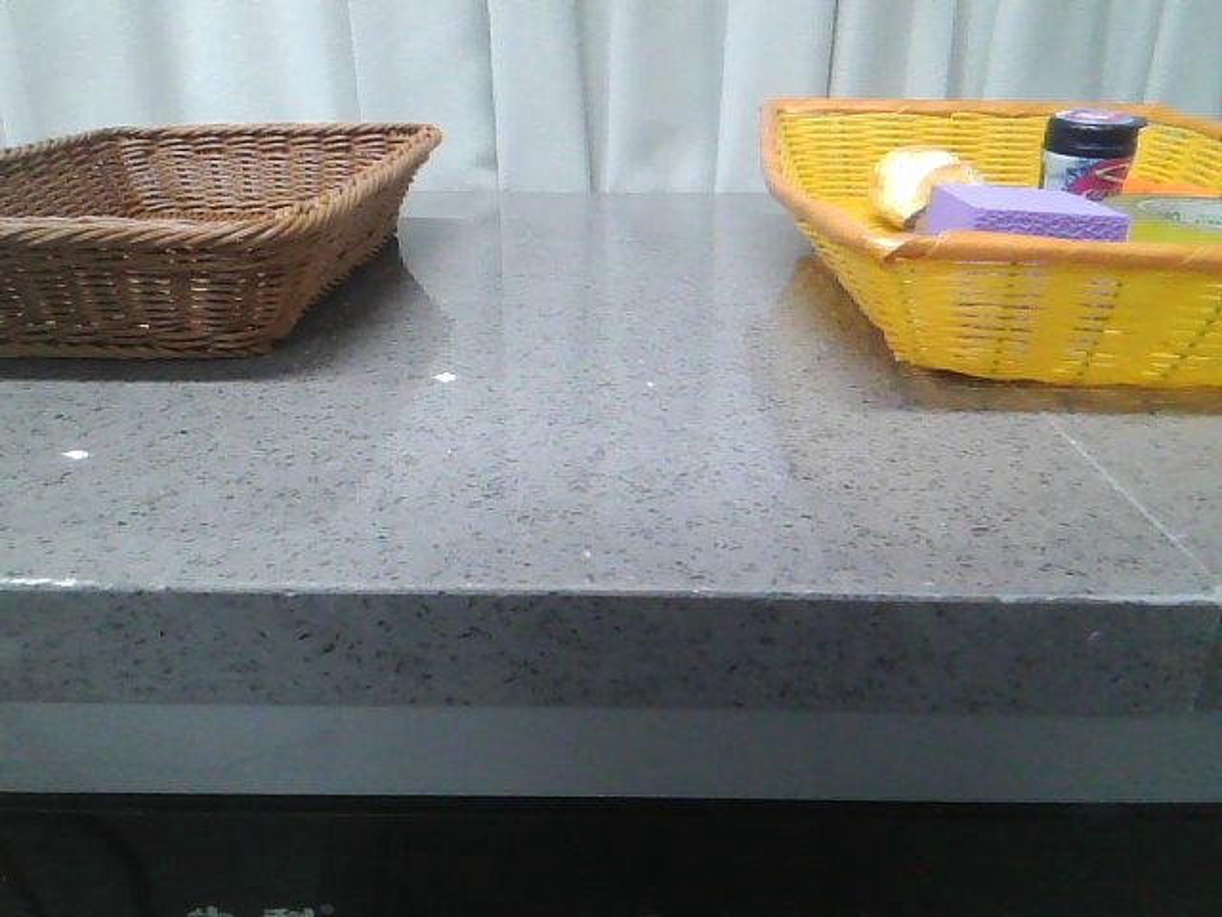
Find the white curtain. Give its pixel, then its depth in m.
(520, 96), 0.798 m
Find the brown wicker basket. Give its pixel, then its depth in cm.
(333, 193), 66.9 cm
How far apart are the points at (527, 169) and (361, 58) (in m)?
0.165
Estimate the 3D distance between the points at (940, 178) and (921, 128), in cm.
11.5
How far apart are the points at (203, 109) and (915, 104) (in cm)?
62.7
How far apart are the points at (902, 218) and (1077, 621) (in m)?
0.389
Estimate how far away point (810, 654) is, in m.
0.256
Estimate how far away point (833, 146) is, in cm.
66.7
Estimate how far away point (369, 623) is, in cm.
25.5
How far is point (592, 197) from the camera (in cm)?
84.6
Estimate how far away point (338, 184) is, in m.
0.668
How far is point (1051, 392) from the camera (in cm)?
38.0
